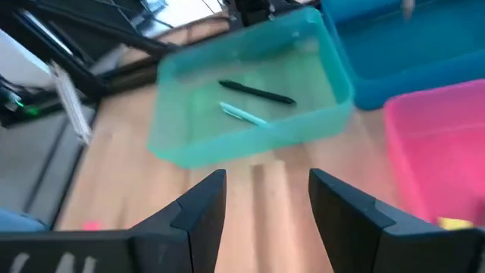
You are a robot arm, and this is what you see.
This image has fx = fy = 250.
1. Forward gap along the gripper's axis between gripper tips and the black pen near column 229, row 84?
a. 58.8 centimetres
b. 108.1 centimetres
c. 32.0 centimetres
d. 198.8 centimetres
c
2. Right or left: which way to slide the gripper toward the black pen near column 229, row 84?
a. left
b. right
a
